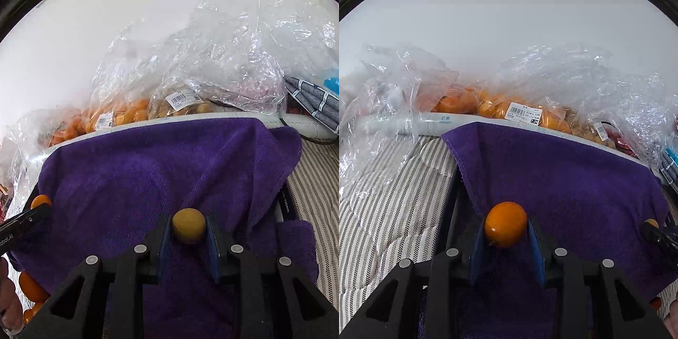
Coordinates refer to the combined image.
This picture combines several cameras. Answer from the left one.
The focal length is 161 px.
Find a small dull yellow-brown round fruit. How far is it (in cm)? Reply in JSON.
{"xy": [189, 226], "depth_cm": 10.5}
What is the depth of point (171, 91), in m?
0.233
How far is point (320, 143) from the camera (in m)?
0.155
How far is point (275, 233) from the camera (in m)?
0.101
